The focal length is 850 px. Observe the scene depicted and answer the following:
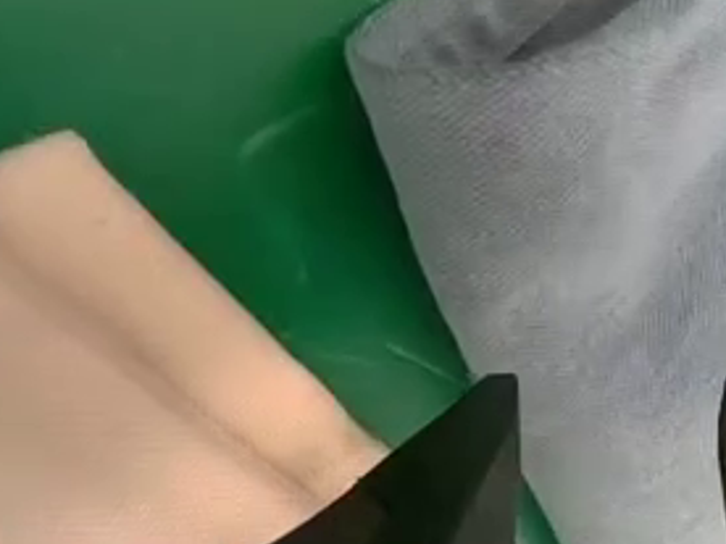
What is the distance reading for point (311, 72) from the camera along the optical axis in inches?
4.75

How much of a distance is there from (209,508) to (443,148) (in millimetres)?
59

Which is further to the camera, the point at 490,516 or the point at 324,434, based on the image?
the point at 324,434

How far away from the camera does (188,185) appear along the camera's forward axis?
11.7 centimetres

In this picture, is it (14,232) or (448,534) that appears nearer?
(448,534)

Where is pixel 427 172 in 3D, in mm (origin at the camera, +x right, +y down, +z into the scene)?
(10, -15, 125)

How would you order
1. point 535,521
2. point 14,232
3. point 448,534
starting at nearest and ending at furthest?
point 448,534
point 14,232
point 535,521

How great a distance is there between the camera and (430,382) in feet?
0.455

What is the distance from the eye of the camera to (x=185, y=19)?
0.112 meters

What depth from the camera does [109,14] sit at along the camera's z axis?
0.109 m

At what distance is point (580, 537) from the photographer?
150mm

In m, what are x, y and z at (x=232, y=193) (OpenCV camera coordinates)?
(-0.017, -0.011, 0.120)

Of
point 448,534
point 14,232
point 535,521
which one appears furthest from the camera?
point 535,521

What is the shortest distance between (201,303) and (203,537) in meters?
0.031

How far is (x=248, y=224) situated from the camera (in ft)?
0.398

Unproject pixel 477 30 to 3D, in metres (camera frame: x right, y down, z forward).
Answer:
(0.017, -0.036, 0.126)

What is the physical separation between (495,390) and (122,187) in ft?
0.175

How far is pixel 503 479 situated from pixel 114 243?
57 mm

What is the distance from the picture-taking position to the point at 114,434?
11.1 cm

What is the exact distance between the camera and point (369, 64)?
0.392ft

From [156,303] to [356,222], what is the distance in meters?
0.030

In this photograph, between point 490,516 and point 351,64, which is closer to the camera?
point 490,516
